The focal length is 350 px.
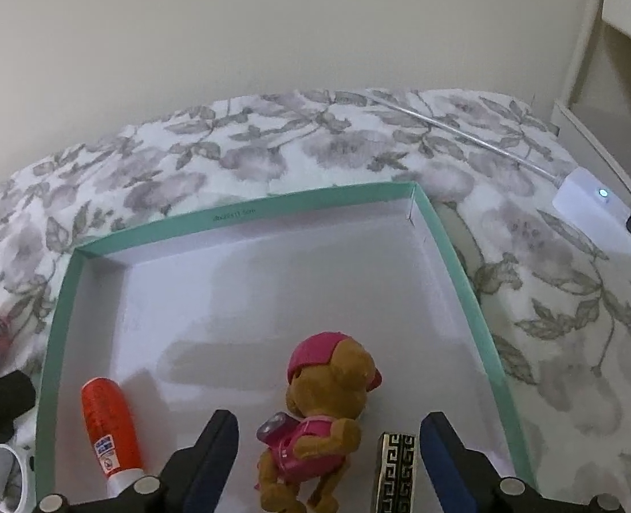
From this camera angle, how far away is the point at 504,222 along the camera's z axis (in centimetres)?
23.2

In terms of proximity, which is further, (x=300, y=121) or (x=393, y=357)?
(x=300, y=121)

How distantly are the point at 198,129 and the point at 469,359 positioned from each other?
0.318 metres

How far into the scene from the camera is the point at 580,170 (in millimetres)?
235

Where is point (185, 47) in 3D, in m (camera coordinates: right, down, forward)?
(-0.145, -0.244, 0.330)

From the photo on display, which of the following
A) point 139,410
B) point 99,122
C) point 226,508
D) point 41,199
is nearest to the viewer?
point 226,508

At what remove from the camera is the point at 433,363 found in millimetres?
167

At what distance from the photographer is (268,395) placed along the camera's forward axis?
16.1 centimetres

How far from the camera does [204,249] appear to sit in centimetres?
22.3

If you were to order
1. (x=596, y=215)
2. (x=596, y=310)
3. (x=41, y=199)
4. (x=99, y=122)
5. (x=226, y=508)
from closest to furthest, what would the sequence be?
(x=226, y=508) < (x=596, y=310) < (x=596, y=215) < (x=41, y=199) < (x=99, y=122)

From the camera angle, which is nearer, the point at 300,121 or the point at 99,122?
the point at 300,121

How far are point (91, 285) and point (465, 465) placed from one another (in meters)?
0.237

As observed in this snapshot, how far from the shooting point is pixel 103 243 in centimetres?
20.4

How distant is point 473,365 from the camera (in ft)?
0.521

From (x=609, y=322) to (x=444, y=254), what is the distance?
0.442ft

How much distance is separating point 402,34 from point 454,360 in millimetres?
356

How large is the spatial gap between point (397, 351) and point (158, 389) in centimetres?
12.8

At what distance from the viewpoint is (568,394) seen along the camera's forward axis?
0.491 feet

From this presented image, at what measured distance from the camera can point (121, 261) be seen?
216 mm

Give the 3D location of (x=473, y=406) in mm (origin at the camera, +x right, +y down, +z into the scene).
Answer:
(79, 71, 150)

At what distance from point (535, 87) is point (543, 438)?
44.8 cm

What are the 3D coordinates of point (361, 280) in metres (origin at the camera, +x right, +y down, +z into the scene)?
(0.026, 0.013, 0.201)

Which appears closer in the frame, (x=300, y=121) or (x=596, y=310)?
(x=596, y=310)
